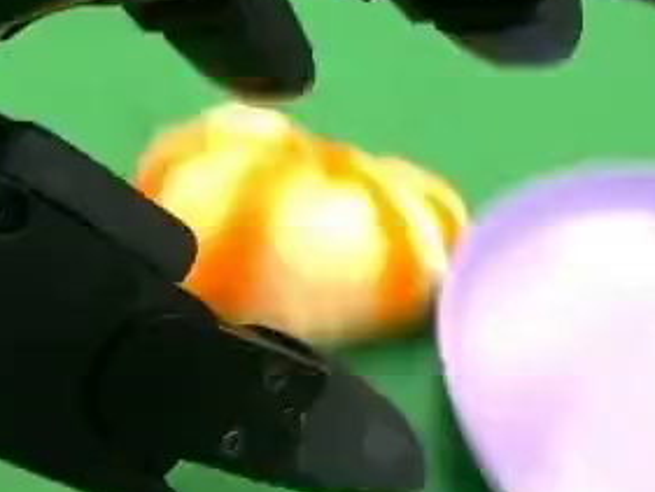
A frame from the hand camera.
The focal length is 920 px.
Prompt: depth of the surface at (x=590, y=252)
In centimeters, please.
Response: Approximately 31.2cm.

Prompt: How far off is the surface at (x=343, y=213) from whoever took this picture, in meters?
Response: Maybe 0.257m.

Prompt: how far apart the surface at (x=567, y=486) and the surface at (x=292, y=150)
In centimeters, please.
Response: Somewhere around 11.9cm.

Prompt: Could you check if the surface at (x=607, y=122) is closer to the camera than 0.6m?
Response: Yes.

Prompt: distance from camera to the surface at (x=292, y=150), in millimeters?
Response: 264mm or so.

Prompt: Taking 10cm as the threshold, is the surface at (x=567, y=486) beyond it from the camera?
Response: Yes.

